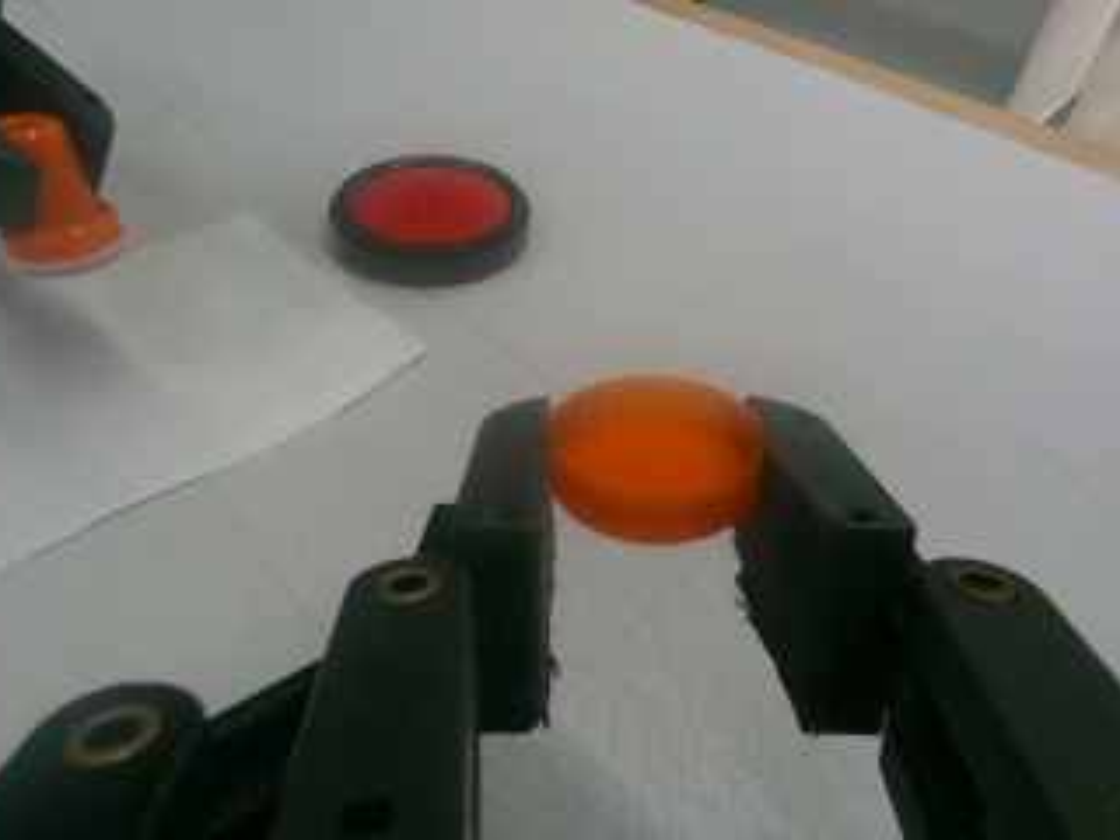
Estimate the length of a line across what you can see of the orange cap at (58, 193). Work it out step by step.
True span: about 3.6 cm
Edge pixels: (54, 118), (64, 275)
Span in the image = sqrt((64 - 54)^2 + (275 - 118)^2) = 157 px
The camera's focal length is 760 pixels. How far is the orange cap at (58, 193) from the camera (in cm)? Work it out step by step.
Depth = focal length * true span / span in the image = 760 * 3.6 / 157 = 17.4 cm
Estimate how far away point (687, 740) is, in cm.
15.0
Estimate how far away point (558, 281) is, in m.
0.258
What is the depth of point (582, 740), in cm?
14.8
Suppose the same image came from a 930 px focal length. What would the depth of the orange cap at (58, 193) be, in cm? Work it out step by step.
Depth = focal length * true span / span in the image = 930 * 3.6 / 157 = 21.3 cm
